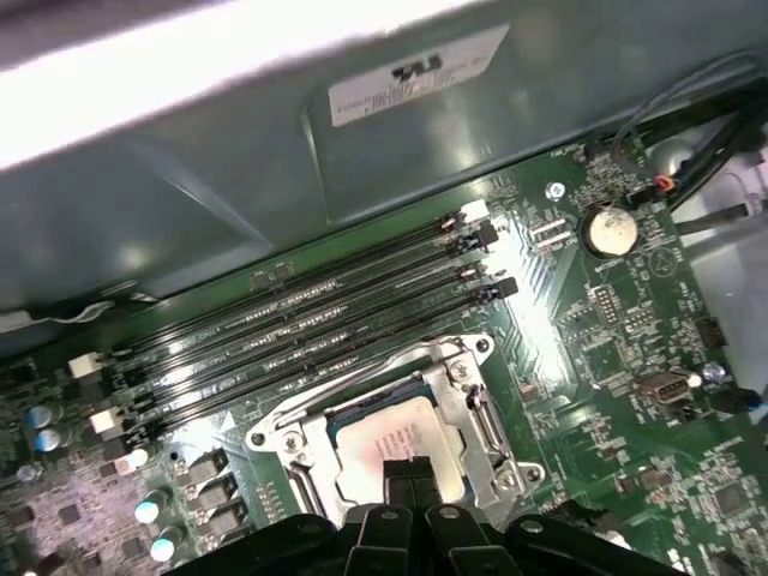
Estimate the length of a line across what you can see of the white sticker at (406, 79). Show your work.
True size ≈ 3.0 cm
Edges: (330, 107), (498, 46)
Size in the image = sqrt((498 - 330)^2 + (107 - 46)^2) = 179 px
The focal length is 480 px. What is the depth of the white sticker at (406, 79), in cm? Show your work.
Depth = focal length * true size / size in the image = 480 * 3.0 / 179 = 8.0 cm
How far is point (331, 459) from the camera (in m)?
0.18
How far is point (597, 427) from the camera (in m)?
0.19
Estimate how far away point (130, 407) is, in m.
0.17
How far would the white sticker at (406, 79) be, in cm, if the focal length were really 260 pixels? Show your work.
Depth = focal length * true size / size in the image = 260 * 3.0 / 179 = 4.4 cm
